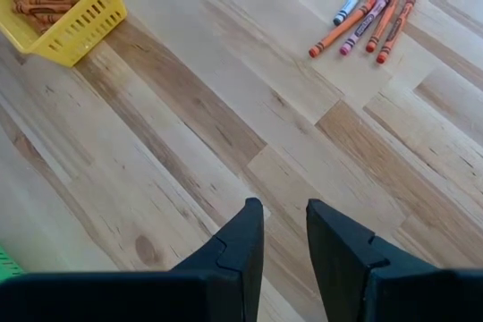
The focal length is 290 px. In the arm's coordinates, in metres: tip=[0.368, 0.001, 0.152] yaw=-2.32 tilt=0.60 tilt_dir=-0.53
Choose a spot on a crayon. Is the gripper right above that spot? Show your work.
Crayon: pixel (348, 46)
Spot straight below the gripper: (299, 220)
Error right in the image ≈ 0.053 m
Error up in the image ≈ 0.169 m
Image right, in the arm's axes = (cos(yaw), sin(yaw)) = (cos(-2.32), sin(-2.32)) = (-0.681, -0.732)
Image up, in the arm's axes = (-sin(yaw), cos(yaw)) = (0.732, -0.681)
Move = error right × image right + error up × image up = 0.053 × (-0.681, -0.732) + 0.169 × (0.732, -0.681) = (0.088, -0.154) m
Target = tip + move = (0.368, 0.001) + (0.088, -0.154) = (0.456, -0.153) m
Length of the move = √(0.088² + (-0.154)²) = 0.177 m
Lined up (within 0.02 m)? 0.177 ≥ 0.02, so no
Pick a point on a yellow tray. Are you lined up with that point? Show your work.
Yellow tray: pixel (96, 16)
Spot straight below the gripper: (299, 220)
Error right in the image ≈ -0.199 m
Error up in the image ≈ 0.203 m
Image right, in the arm's axes = (cos(yaw), sin(yaw)) = (cos(-2.32), sin(-2.32)) = (-0.681, -0.732)
Image up, in the arm's axes = (-sin(yaw), cos(yaw)) = (0.732, -0.681)
Move = error right × image right + error up × image up = -0.199 × (-0.681, -0.732) + 0.203 × (0.732, -0.681) = (0.284, 0.007) m
Target = tip + move = (0.368, 0.001) + (0.284, 0.007) = (0.652, 0.008) m
Length of the move = √(0.284² + 0.007²) = 0.284 m
Lined up (within 0.02 m)? 0.284 ≥ 0.02, so no
